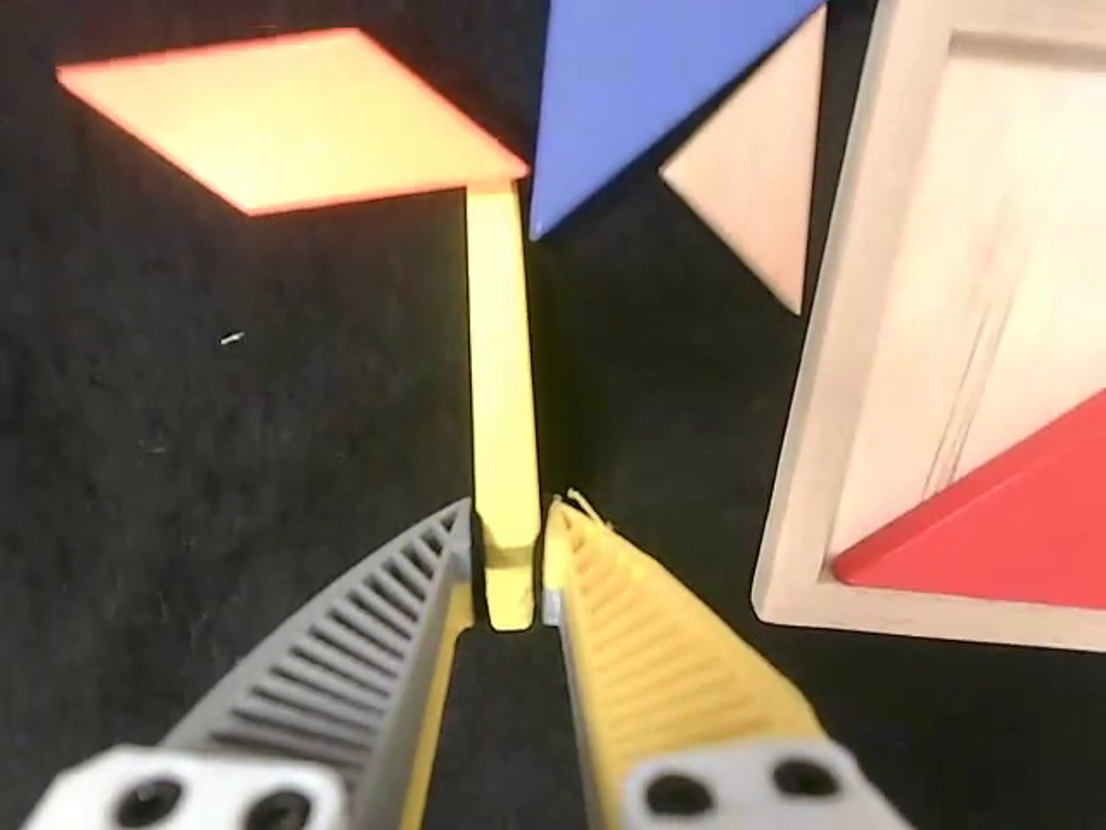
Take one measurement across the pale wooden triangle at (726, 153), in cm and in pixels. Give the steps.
Actual size ≈ 2.2 cm
Endpoints: (678, 149), (812, 161)
Size in the image = √((812 - 678)² + (161 - 149)²) = 135 px
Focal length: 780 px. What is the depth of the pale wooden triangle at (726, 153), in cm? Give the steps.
Distance = focal length × actual size / size in the image = 780 × 2.2 / 135 = 12.7 cm
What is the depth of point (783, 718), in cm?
8.4
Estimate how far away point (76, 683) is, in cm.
17.2
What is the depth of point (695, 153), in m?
0.127
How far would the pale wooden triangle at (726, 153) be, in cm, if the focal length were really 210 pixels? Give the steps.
Distance = focal length × actual size / size in the image = 210 × 2.2 / 135 = 3.4 cm
